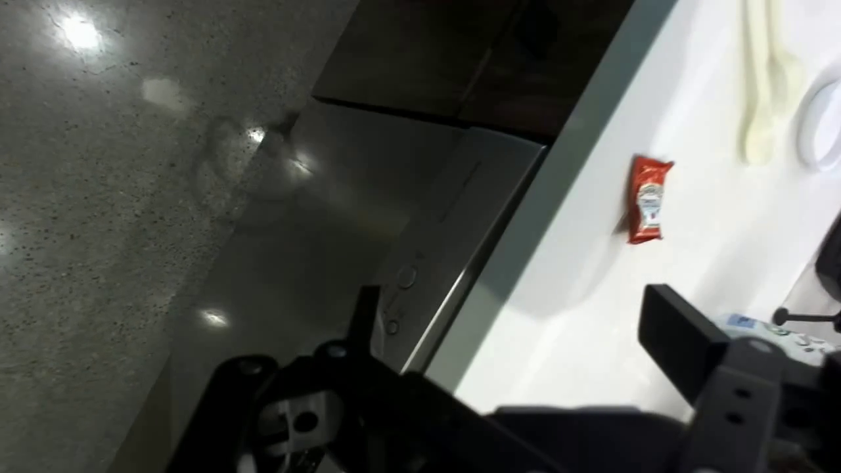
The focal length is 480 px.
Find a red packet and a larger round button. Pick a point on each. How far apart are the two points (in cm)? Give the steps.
Red packet: pixel (646, 200), depth ≈ 35.8 cm
Larger round button: pixel (407, 276), depth ≈ 40.8 cm
Gap across the image ≈ 19.0 cm
Depth gap = 40.8 − 35.8 = 5.0 cm
Distance = √(gap across the image² + depth gap²) = √(19.0² + 5.0²) = 19.6 cm
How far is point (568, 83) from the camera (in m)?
0.38
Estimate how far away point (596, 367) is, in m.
0.40
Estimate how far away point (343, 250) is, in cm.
56.0
